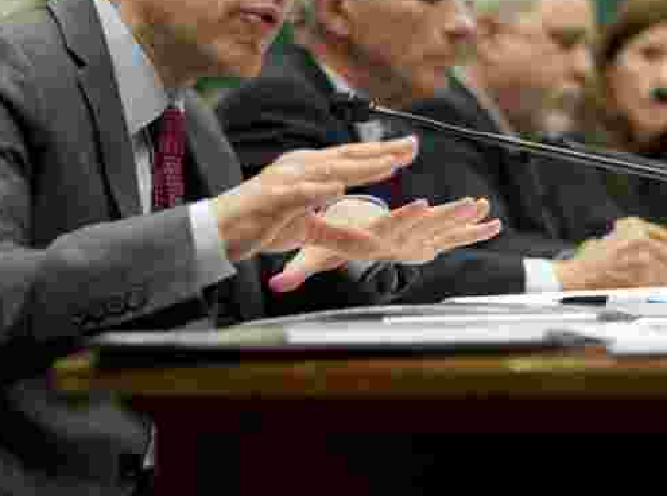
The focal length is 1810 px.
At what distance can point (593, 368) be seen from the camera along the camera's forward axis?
1.01 metres

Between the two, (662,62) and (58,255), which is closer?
(58,255)

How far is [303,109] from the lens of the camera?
103 inches

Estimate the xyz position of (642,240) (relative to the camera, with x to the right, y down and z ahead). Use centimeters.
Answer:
(44, -1, 253)

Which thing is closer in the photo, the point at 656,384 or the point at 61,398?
the point at 656,384

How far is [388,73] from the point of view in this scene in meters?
2.98

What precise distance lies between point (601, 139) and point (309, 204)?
2.97 metres

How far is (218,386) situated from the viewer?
1.06 metres

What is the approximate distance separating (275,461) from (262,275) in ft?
2.87

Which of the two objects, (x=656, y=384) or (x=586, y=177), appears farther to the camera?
(x=586, y=177)

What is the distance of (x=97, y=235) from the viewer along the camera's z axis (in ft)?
4.49

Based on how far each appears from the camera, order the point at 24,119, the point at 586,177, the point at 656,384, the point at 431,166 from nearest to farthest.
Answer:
1. the point at 656,384
2. the point at 24,119
3. the point at 431,166
4. the point at 586,177

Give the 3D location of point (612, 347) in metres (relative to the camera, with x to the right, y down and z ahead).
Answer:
(0.18, 0.06, 1.14)

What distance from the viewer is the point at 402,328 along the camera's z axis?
127 cm

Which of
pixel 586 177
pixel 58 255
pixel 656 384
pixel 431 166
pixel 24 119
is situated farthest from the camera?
pixel 586 177

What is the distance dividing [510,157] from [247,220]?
1.99 metres

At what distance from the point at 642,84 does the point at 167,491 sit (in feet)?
10.9

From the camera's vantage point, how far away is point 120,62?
1.79 metres

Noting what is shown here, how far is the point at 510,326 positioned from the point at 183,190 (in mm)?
666

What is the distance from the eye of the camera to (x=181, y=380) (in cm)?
107

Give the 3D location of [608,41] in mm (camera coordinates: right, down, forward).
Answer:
(666, -502, 4344)

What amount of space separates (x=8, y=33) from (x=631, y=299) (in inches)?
26.2

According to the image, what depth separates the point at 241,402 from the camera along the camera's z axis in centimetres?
109
